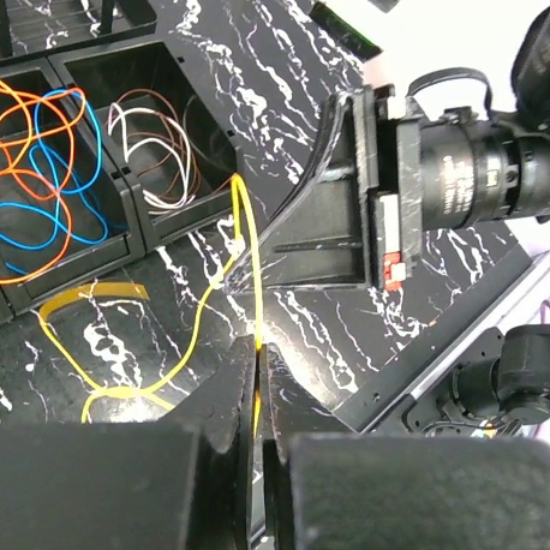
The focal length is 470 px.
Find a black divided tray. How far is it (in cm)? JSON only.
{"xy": [106, 71], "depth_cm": 44.1}
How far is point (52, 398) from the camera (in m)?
0.39
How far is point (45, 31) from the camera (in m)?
0.49
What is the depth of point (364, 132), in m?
0.22
